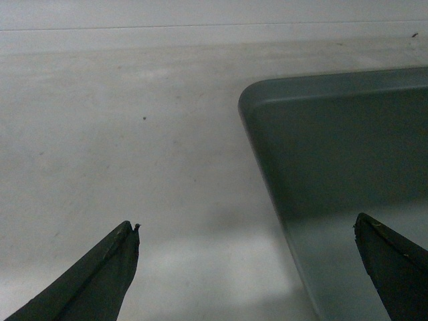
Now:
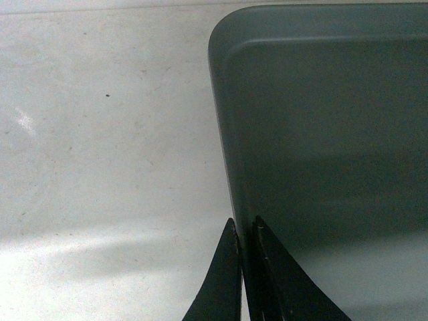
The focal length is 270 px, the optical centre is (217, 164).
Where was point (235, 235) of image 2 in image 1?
on the gripper
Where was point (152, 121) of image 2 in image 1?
[191, 140]
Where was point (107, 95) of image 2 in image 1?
[144, 118]
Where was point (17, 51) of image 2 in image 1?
[55, 82]
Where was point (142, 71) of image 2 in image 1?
[176, 98]
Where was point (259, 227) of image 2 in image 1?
on the gripper
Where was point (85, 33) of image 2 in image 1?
[119, 67]
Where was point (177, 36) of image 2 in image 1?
[207, 69]
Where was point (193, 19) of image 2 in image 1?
[220, 55]
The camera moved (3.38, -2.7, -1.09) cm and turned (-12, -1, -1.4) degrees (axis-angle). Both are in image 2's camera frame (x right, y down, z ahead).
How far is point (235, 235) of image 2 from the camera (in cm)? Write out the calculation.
Same point in image 1: it moves with the camera, so can't triangulate
Estimated depth ≈ 8.5 cm
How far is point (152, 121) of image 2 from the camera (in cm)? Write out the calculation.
Same point in image 1: (191, 140)
Lens distortion: small
Without the rotation = (191, 140) rotated by (12, 1, 1.4) degrees = (196, 81)
Shift in x = 196 − 152 = 44 px
Pixels from centre = 196 − 217 = -21 px
Depth = (focal length × move right − pixels from centre × move ahead) / shift = (270 × 3.38 − (-21) × (-1.09)) / 44 = (912.6 − 22.89) / 44 = 889.71 / 44 = 20.2 cm
